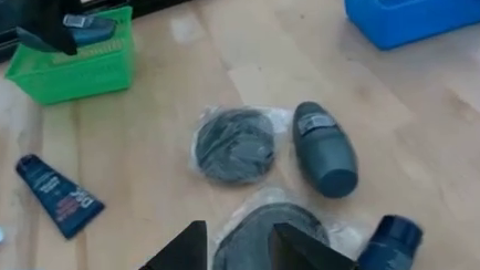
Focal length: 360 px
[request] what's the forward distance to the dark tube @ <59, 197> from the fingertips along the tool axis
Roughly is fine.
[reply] around 22 cm
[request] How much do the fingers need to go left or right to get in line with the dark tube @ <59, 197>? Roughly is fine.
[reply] 15 cm to the left
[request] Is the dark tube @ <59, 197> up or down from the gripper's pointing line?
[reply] down
